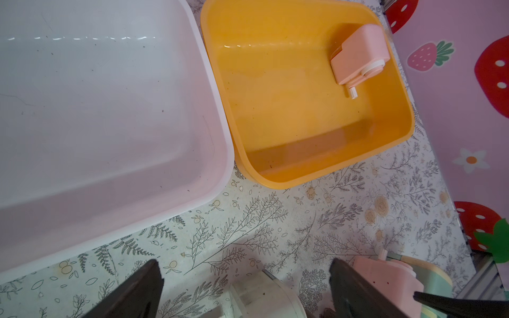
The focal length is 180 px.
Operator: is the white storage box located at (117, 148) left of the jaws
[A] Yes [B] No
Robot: [A] Yes
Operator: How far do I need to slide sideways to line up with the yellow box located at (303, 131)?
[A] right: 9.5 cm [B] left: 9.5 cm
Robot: [A] right: 9.5 cm
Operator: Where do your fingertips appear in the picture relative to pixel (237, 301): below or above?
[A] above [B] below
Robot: [A] above
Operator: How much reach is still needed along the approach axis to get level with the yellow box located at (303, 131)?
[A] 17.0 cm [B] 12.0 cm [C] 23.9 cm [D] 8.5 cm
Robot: [C] 23.9 cm
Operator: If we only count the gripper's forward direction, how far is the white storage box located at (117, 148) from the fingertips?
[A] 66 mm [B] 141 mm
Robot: [B] 141 mm
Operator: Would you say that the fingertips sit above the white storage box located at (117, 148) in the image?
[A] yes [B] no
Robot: [B] no
